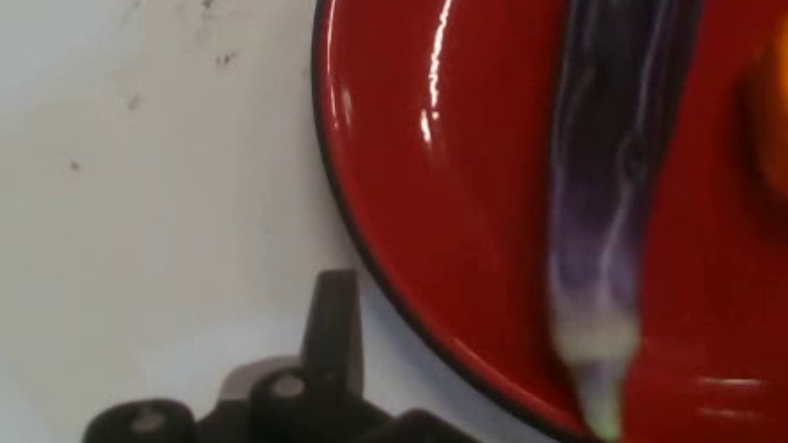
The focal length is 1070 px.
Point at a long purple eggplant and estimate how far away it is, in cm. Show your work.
Location: (633, 57)
Edges: (558, 86), (677, 108)
Span in pixels = sqrt((677 - 558)^2 + (108 - 86)^2) = 121 px
Actual span: about 3.5 cm
Distance = focal length * actual span / span in pixels = 1070 * 3.5 / 121 = 31.0 cm
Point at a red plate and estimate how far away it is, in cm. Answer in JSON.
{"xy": [429, 39], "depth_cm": 35.1}
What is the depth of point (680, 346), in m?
0.310
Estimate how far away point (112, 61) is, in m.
0.383
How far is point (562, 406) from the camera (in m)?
0.288
